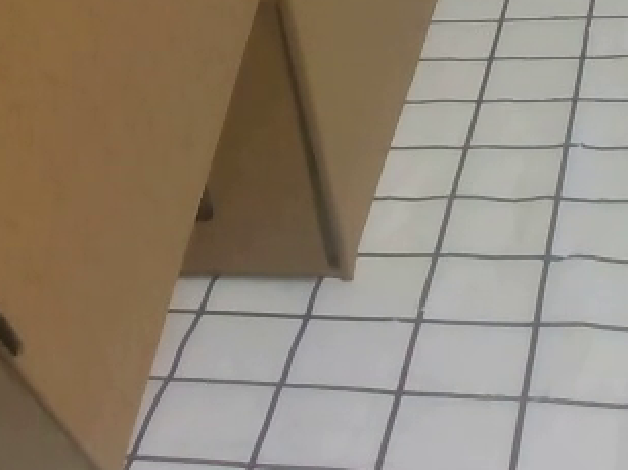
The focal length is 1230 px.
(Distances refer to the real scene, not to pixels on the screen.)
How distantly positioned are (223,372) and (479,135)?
178mm

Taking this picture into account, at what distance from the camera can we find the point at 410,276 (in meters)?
0.52

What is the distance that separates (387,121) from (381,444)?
0.19 metres

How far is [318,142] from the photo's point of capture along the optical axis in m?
0.48

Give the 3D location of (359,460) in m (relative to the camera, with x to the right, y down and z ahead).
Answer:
(0.016, 0.081, 0.448)

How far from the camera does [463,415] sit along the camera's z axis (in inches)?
17.86

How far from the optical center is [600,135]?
567 mm

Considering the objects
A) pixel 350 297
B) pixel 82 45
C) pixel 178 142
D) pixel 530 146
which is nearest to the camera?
pixel 82 45

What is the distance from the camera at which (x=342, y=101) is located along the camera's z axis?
506mm

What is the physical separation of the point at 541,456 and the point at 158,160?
18.1cm

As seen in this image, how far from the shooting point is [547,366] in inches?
18.26

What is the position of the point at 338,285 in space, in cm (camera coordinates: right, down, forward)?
(1.0, 2.1, 52.2)

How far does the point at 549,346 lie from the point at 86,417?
0.22m

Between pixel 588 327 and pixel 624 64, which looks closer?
pixel 588 327

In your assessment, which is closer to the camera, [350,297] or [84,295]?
[84,295]

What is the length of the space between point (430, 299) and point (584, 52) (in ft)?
0.63

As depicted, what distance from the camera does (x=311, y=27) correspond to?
0.46 meters

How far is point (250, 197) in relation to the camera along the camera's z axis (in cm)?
50.1

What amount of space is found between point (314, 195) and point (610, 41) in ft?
0.72

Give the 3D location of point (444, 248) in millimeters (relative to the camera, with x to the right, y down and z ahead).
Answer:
(56, 6, 527)

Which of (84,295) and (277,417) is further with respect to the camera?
(277,417)

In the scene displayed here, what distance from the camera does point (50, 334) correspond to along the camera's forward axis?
0.946 ft

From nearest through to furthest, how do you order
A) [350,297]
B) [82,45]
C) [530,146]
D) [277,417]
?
[82,45] → [277,417] → [350,297] → [530,146]
